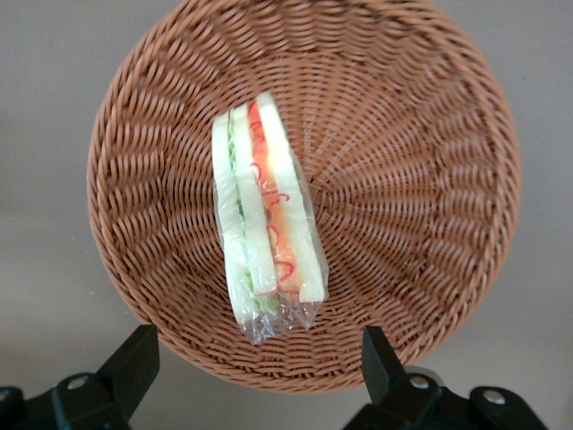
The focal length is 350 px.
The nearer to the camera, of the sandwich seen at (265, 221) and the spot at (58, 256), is the sandwich seen at (265, 221).
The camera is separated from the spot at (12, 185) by 11 in.
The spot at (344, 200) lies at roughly 11 in from the camera.
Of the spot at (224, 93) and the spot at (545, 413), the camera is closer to the spot at (224, 93).
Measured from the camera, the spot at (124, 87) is 9 in away.
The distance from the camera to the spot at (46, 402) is 4 in.
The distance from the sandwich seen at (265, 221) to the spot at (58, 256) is 9 in.
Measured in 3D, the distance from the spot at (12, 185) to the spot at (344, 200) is 11 in.
